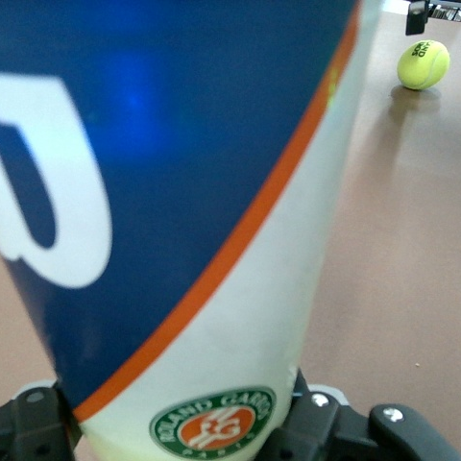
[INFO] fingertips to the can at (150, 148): 14 centimeters.
